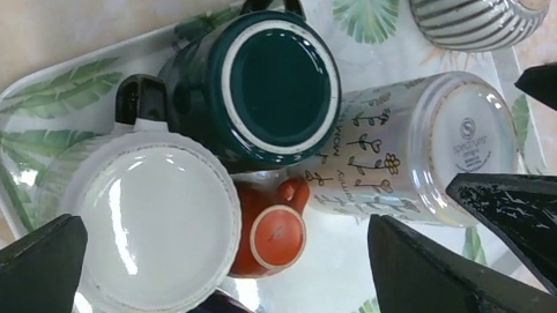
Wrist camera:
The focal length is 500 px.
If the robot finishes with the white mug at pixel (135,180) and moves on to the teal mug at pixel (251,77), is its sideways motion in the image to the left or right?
Right
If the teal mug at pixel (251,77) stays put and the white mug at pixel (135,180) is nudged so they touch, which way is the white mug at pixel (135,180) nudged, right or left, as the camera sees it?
Right
